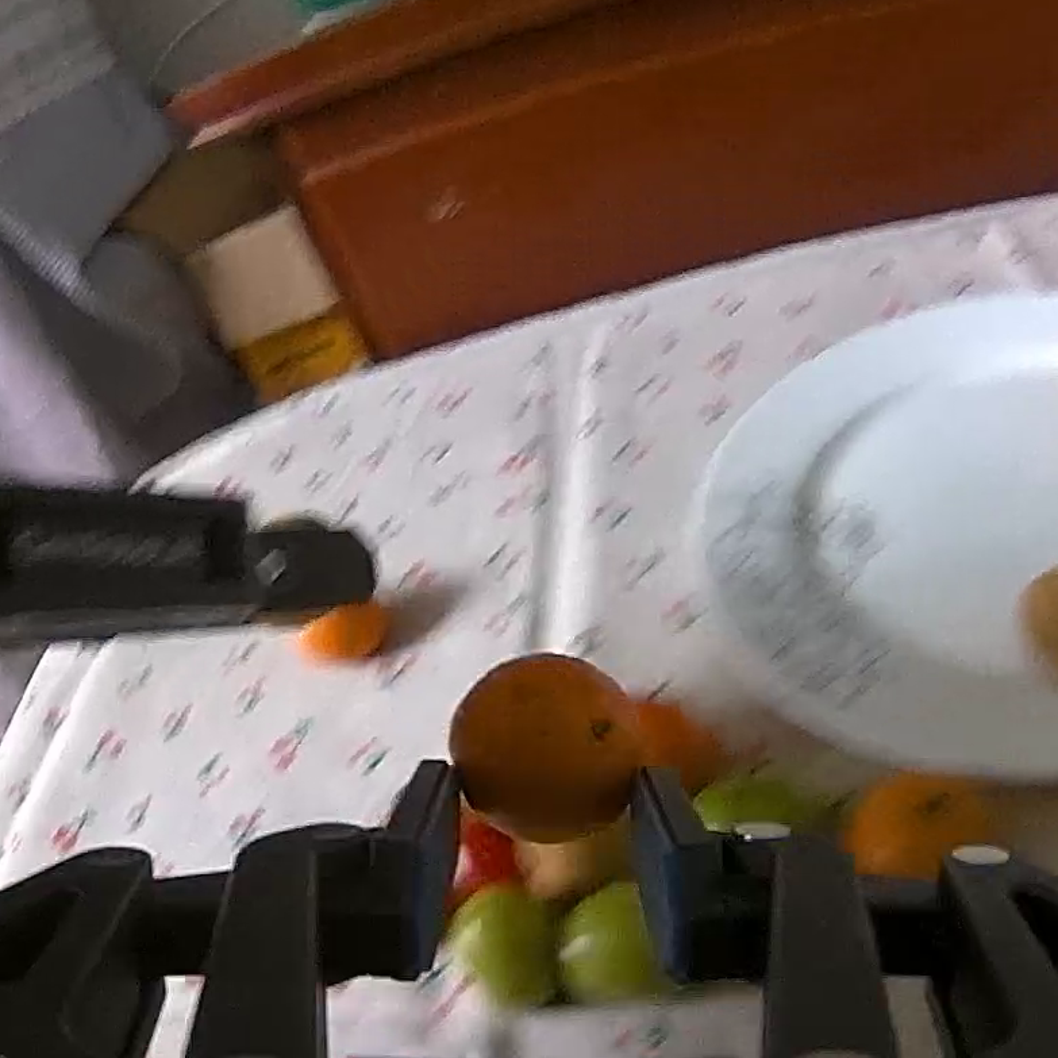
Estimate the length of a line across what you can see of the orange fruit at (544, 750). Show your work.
True size ~ 2.8 cm
Edge pixels: (521, 656), (567, 841)
Apparent size = sqrt((567 - 521)**2 + (841 - 656)**2) = 191 px
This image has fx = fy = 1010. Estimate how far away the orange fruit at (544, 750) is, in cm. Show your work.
Distance from the camera = focal length * true size / apparent size = 1010 * 2.8 / 191 = 14.8 cm
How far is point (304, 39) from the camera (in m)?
0.38
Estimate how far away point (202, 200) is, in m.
0.69
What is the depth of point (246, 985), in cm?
6.8
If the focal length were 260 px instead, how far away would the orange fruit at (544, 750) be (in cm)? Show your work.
Distance from the camera = focal length * true size / apparent size = 260 * 2.8 / 191 = 3.8 cm
